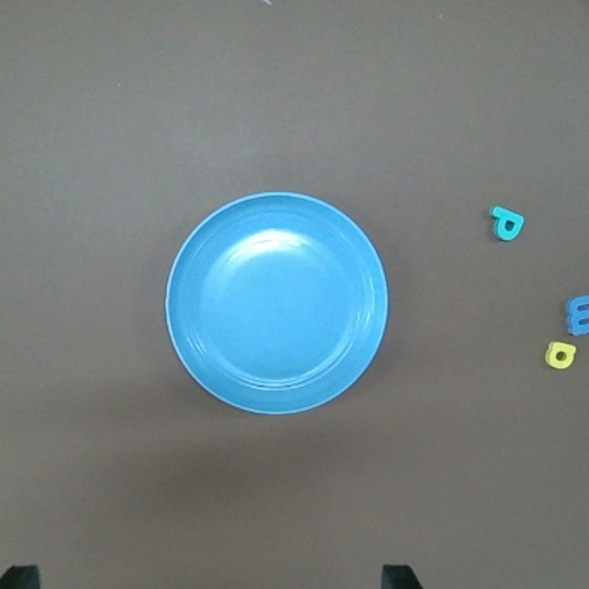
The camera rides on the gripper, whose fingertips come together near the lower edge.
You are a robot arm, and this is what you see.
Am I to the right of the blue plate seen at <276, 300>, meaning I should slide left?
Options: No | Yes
No
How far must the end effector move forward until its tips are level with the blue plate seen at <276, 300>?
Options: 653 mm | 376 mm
376 mm
